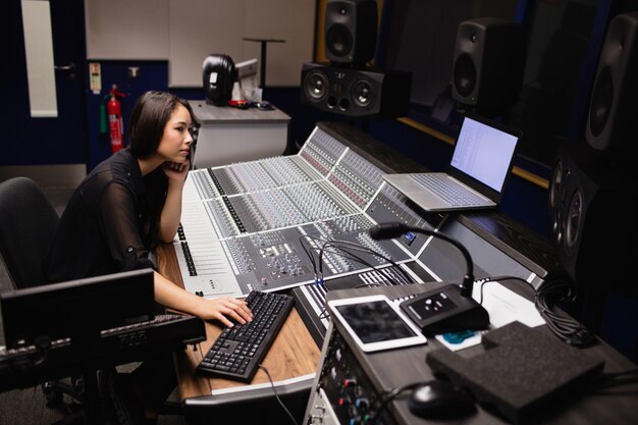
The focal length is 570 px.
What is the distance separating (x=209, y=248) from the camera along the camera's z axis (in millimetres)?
2012

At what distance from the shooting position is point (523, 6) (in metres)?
2.82

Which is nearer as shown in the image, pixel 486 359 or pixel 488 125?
pixel 486 359

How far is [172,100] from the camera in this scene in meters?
1.94

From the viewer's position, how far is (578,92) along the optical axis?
2484mm

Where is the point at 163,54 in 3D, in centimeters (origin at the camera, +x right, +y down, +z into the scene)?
(-119, -121, 438)

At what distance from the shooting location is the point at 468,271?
3.98ft

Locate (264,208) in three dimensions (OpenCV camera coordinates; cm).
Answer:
(-22, -2, 229)

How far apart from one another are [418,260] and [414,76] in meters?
2.58

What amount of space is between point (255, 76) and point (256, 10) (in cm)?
99

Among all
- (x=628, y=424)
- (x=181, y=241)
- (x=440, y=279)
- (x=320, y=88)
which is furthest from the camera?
(x=320, y=88)

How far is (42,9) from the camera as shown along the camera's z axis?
13.9ft

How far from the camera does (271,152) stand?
3.45 meters

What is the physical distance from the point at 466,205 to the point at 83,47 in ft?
11.9

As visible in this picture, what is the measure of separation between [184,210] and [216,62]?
150 centimetres

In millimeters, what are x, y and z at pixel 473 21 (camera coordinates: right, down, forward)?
(562, -694, 2084)

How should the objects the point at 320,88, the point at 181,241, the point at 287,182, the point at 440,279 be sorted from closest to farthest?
the point at 440,279 → the point at 181,241 → the point at 287,182 → the point at 320,88

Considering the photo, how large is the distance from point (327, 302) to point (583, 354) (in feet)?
1.67

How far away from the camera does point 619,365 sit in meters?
1.09

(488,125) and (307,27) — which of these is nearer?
(488,125)

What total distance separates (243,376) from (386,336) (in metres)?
0.44

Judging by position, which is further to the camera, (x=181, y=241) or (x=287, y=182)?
(x=287, y=182)

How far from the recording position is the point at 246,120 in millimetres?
3285
